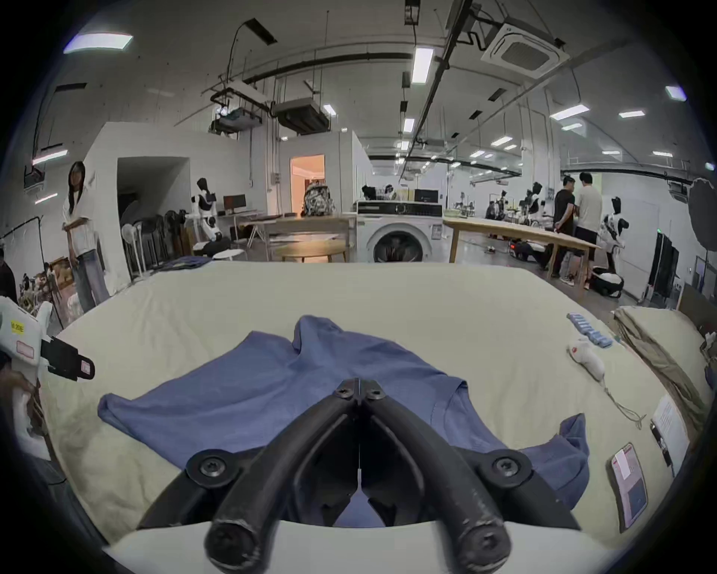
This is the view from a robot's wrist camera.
1. In this image, which is closer: point (422, 169) or point (522, 206)? Answer in JSON.
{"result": "point (522, 206)"}
2. In this image, which is closer: point (491, 346) or point (289, 313)? Answer in JSON.
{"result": "point (491, 346)"}
3. In this image, which is closer: point (481, 308) or point (200, 323)? Answer in JSON.
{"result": "point (200, 323)"}
